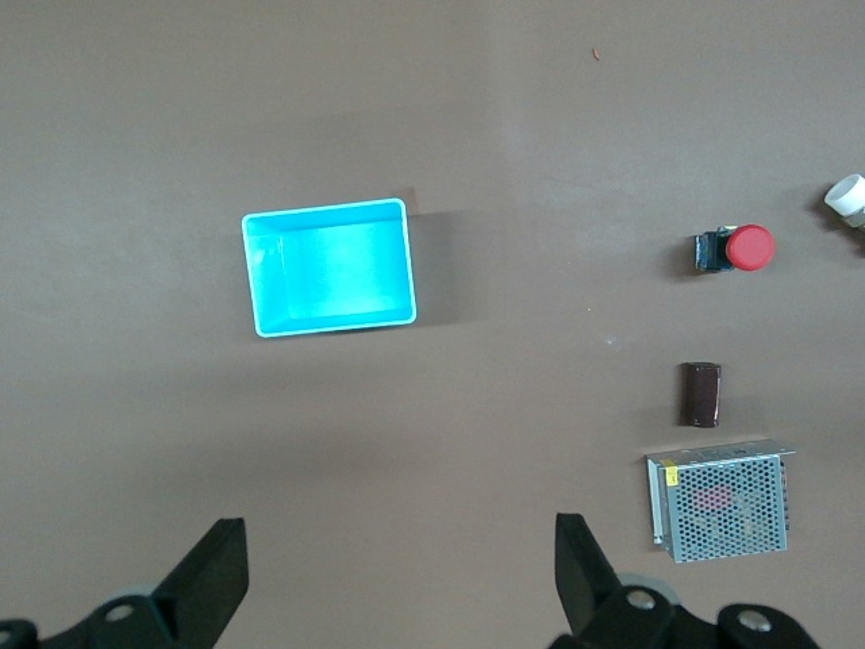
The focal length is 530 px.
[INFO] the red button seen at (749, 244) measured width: 1.6 inches.
